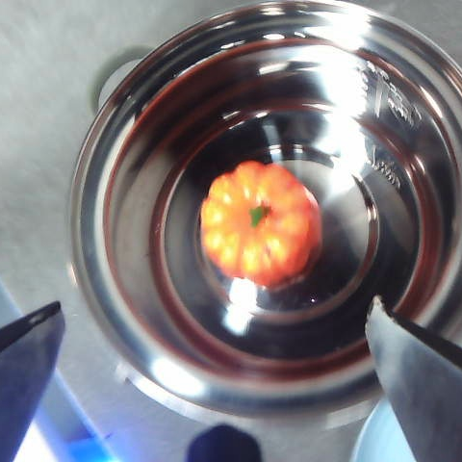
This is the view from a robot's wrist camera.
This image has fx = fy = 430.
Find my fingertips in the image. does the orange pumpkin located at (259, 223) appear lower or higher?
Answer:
higher
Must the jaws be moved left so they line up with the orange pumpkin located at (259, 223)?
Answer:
no
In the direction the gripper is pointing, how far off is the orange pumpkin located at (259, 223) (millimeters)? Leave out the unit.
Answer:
130
